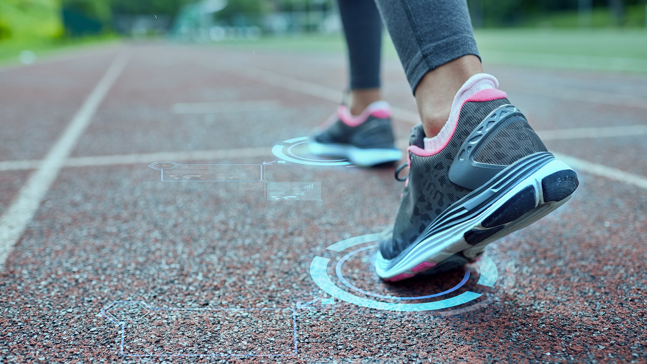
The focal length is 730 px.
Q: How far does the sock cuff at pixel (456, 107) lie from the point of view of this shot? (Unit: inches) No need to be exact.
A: 31in.
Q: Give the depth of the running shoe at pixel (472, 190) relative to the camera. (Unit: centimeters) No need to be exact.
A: 77cm.
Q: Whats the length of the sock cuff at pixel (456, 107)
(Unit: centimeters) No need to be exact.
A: 10cm.
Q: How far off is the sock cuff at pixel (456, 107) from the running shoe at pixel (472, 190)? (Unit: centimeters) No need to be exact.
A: 9cm.
